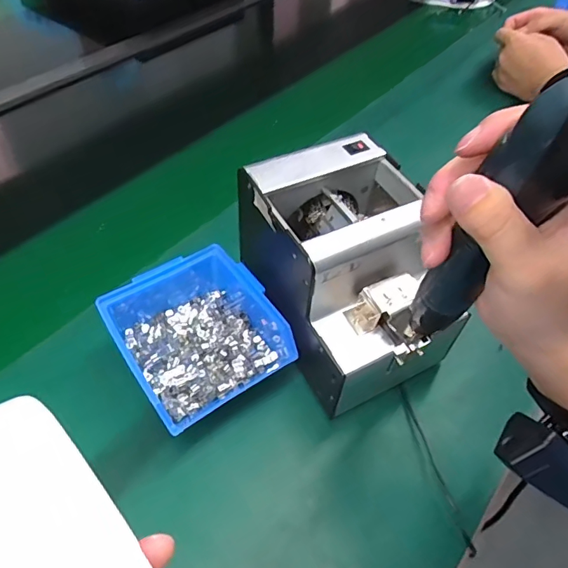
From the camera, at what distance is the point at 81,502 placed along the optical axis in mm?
171

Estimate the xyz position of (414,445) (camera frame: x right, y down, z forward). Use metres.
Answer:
(0.109, 0.135, 0.394)

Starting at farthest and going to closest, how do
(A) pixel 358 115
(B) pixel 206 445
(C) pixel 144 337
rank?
(A) pixel 358 115 → (C) pixel 144 337 → (B) pixel 206 445

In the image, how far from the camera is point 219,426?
402mm

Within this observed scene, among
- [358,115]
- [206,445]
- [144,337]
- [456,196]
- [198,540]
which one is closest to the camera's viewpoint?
[456,196]

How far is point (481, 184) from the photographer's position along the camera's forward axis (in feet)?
0.662

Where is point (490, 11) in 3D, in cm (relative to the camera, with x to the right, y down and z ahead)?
(48.4, -63.7, 109.9)

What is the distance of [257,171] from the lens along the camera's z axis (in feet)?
1.249

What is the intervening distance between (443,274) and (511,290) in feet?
0.223

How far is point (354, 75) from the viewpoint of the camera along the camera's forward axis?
69.5 centimetres

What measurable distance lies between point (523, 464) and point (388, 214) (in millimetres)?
187

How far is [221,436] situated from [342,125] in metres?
0.509

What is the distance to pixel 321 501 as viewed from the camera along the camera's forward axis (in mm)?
366

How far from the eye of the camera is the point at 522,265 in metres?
0.203

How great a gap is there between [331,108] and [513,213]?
1.830 ft

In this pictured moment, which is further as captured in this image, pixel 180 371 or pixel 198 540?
pixel 180 371

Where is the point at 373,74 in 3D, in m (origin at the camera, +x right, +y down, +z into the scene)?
(0.133, -0.311, 0.698)

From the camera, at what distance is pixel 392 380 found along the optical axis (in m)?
0.424

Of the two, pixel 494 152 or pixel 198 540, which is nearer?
pixel 494 152

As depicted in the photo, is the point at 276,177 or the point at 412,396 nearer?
the point at 276,177

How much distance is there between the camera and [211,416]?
0.406 meters

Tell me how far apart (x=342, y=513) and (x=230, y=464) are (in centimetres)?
9.5
